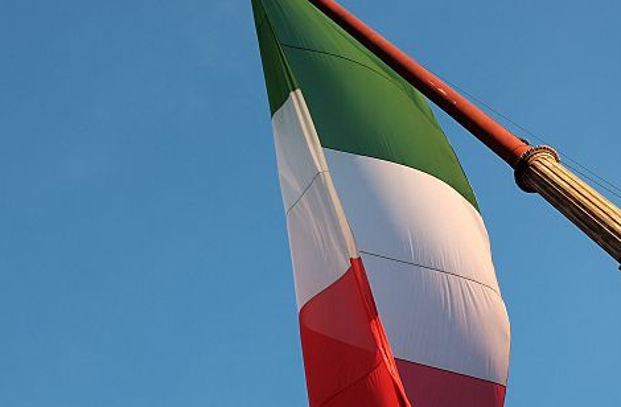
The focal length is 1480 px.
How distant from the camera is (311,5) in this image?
22814 mm

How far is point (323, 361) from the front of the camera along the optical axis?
1747cm

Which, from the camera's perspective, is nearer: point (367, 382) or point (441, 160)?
point (367, 382)

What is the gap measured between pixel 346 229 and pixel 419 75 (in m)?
3.66

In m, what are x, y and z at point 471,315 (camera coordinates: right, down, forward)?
(1.96, 1.36, 17.97)

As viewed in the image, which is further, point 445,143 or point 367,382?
point 445,143

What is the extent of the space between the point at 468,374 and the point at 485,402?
0.39 m

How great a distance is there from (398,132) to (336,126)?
849 mm

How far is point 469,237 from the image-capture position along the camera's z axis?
19.2 m

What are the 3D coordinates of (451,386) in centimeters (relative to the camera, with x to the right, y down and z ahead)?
(168, 218, 1753)

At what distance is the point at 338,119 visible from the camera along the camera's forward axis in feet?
66.5

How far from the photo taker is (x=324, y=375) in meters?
17.3

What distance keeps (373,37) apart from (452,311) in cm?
533

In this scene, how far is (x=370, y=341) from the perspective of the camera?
16.7 m

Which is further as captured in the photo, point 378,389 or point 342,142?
point 342,142

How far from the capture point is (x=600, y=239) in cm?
1602

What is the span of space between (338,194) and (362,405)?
156 inches

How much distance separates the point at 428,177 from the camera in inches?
773

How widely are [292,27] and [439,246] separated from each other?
4917 millimetres

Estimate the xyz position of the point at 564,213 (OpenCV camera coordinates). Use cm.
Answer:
(294, 11, 1706)

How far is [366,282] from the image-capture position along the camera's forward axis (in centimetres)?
1761
